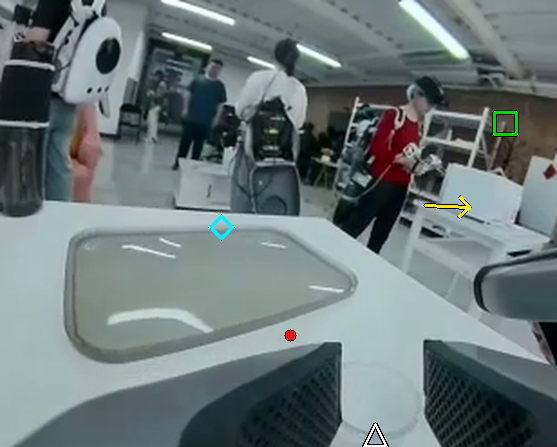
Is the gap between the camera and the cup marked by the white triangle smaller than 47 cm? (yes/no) Yes
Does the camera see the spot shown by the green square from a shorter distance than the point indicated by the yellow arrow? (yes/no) No
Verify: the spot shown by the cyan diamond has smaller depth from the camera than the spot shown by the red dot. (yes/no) No
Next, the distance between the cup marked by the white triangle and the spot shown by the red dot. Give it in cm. 14.0
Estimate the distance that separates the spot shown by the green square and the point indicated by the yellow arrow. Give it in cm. 311.7
